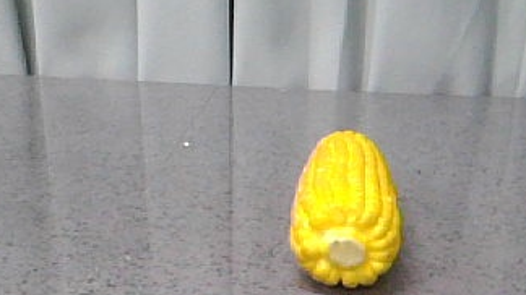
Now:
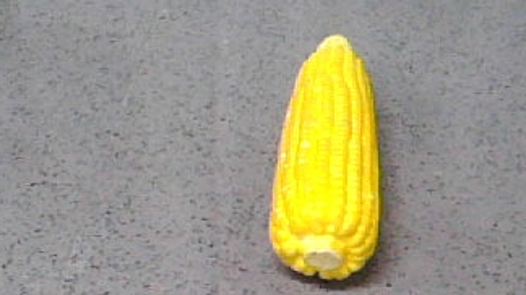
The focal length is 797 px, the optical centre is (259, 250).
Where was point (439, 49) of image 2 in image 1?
[444, 163]
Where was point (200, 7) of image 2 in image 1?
[219, 141]
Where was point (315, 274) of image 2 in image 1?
[339, 283]
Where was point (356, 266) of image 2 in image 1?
[380, 266]
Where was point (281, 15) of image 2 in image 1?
[294, 146]
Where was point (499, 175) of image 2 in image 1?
[517, 232]
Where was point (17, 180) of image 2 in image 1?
[38, 234]
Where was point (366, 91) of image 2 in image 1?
[377, 151]
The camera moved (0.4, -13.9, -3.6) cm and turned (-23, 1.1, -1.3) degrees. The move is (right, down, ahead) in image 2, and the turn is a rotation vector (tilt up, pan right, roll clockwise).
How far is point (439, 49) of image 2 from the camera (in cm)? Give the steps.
In image 1: (444, 163)
Lens distortion: small
With the camera's turn undone = (444, 163) rotated by (23, -1.1, 1.3) degrees = (458, -190)
Disparity in y = -190 - 49 = -239 px
Pixels from centre = -190 - 250 = -440 px
Depth = (focal length * move down - pixels from centre * move ahead) / disparity = (797 * (-13.9) - (-440) * (-3.6)) / (-239) = (-11078.3 - 1584) / (-239) = -12662.3 / (-239) = 53.0 cm
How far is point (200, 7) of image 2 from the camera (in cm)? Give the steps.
In image 1: (219, 141)
Lens distortion: small
With the camera's turn undone = (219, 141) rotated by (23, -1.1, 1.3) degrees = (203, -227)
Disparity in y = -227 - 7 = -234 px
Pixels from centre = -227 - 250 = -477 px
Depth = (focal length * move down - pixels from centre * move ahead) / disparity = (797 * (-13.9) - (-477) * (-3.6)) / (-234) = (-11078.3 - 1717.2) / (-234) = -12795.5 / (-234) = 54.7 cm
